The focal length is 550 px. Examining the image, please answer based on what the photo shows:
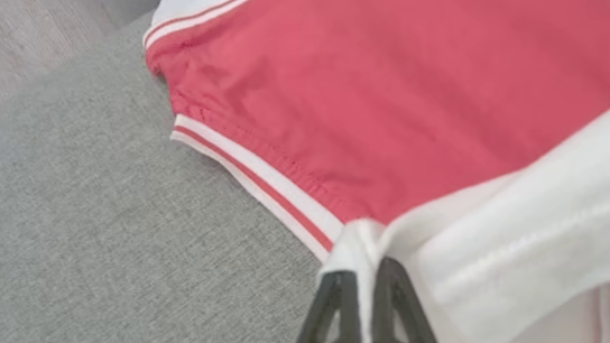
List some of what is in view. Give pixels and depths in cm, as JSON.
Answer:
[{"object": "garment", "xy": [543, 26], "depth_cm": 21.9}]

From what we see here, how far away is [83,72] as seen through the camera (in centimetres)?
28.1

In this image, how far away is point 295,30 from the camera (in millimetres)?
242

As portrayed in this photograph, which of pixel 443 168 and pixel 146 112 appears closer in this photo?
pixel 443 168

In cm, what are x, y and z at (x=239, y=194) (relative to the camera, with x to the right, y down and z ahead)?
(-2.4, 0.9, 21.0)

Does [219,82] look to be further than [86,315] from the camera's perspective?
Yes

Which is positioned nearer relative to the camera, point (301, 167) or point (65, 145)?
point (301, 167)

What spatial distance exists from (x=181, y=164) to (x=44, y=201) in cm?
5.9

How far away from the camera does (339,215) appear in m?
0.19

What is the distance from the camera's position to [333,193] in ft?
0.64

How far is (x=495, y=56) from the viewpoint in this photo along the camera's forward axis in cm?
21.5

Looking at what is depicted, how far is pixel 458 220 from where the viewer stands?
11.0 centimetres

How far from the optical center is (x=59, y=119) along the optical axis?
0.856ft

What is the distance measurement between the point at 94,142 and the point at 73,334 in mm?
85

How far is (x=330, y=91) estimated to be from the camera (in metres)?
0.22

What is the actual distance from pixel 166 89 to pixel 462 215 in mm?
176

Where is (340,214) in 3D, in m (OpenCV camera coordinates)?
(0.012, 0.015, 0.189)

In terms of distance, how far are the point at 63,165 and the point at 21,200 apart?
21 millimetres
